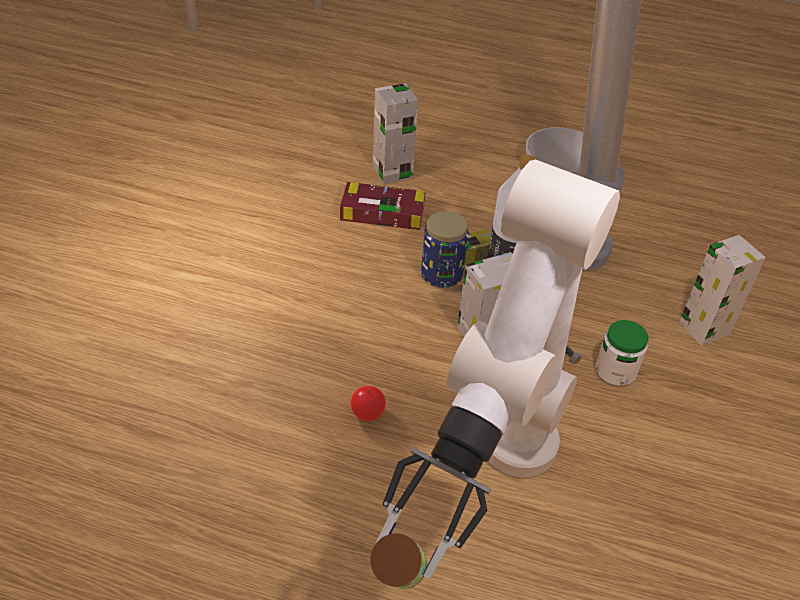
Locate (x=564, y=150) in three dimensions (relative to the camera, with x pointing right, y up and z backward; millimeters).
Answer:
(390, 355, -2046)

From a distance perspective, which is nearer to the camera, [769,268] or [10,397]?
[10,397]

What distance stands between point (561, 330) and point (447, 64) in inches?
54.05

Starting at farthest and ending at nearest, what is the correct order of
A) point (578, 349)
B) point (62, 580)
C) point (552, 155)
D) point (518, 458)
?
1. point (552, 155)
2. point (578, 349)
3. point (518, 458)
4. point (62, 580)

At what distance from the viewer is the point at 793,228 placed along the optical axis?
191.8 centimetres

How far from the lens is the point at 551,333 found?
1162mm

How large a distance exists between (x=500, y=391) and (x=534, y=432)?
0.342 m

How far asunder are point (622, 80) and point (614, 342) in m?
0.460

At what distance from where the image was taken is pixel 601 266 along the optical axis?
1.789 metres

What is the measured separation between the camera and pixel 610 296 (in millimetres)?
1733

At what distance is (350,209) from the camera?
1834 mm

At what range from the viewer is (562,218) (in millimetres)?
976

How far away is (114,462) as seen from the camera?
139.8cm

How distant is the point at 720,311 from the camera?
1587mm

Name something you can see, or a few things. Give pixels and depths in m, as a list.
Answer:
- jar (444, 249): 1.648 m

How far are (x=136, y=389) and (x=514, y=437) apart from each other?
65.9 centimetres

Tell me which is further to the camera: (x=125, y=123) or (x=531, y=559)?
(x=125, y=123)

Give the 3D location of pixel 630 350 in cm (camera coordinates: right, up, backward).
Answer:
(40.0, -8.8, -149.7)
